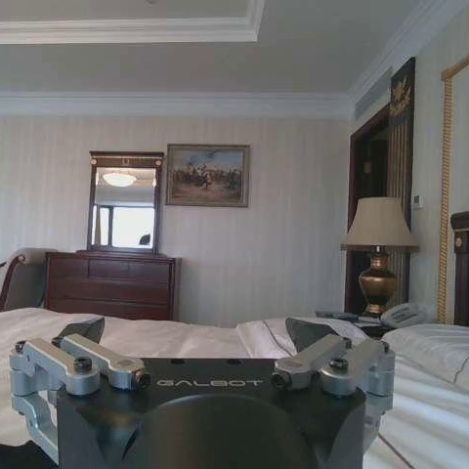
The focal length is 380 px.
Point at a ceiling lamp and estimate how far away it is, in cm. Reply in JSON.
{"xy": [118, 180], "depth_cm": 371.2}
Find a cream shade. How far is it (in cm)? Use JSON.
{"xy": [379, 225], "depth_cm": 219.3}
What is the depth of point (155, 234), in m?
3.651
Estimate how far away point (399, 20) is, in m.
2.423
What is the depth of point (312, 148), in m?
3.575
